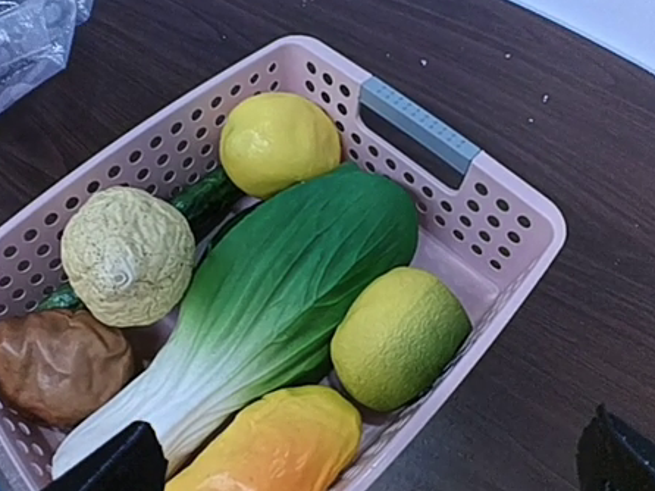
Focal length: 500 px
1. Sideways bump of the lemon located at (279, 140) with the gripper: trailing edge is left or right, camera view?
right
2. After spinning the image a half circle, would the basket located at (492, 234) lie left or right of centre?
left
